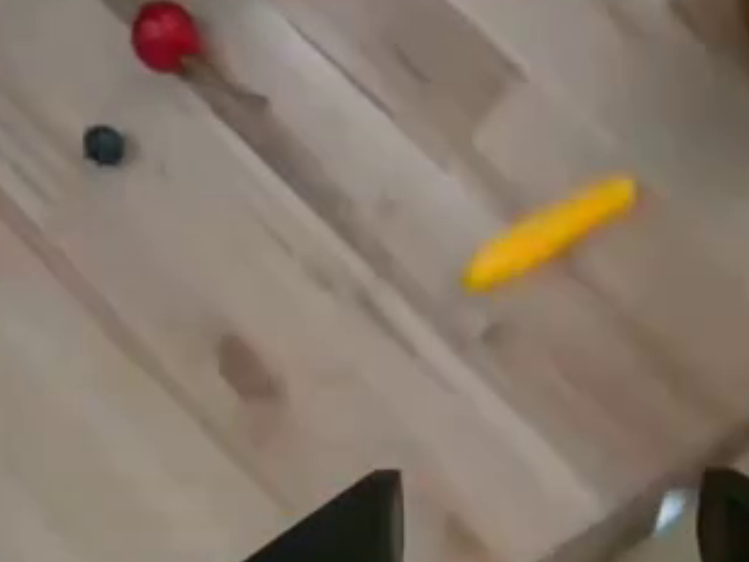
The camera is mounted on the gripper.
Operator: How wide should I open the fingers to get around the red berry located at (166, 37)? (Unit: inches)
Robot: 0.9 inches or so.
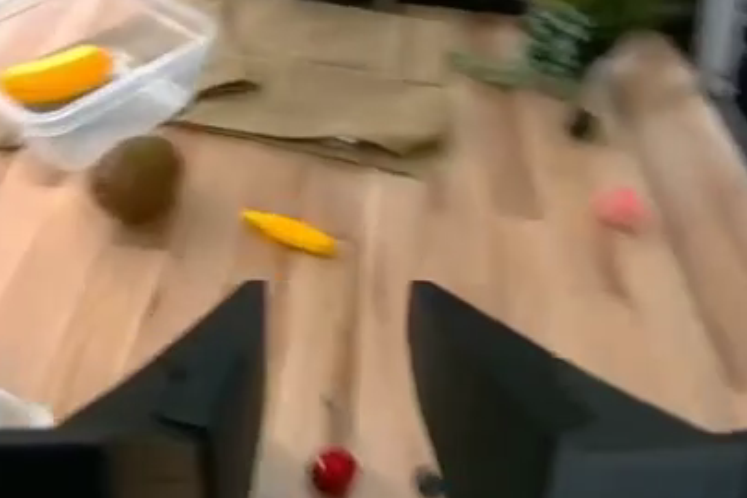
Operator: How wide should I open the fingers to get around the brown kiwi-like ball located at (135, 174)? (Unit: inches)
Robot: 2.4 inches or so.
